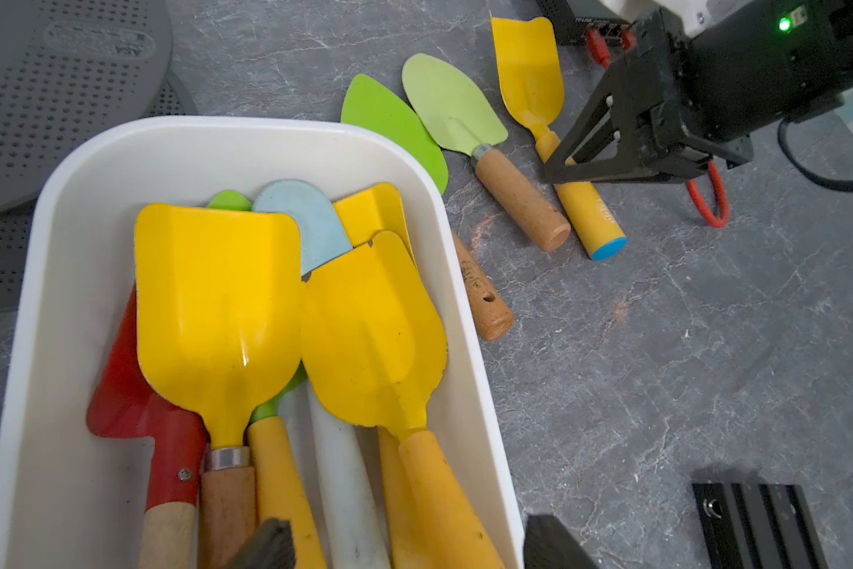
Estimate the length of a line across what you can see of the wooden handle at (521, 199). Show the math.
Physical span ≈ 8.3 cm
Endpoints: (482, 155), (561, 243)
Apparent span = sqrt((561 - 482)^2 + (243 - 155)^2) = 118 px
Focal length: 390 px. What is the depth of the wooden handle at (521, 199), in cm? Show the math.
Depth = focal length * physical span / apparent span = 390 * 8.3 / 118 = 27.4 cm
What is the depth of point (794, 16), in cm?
17.7
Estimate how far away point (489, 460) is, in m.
0.156
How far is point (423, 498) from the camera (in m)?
0.152
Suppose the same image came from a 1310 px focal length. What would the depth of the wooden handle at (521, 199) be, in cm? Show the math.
Depth = focal length * physical span / apparent span = 1310 * 8.3 / 118 = 92.1 cm
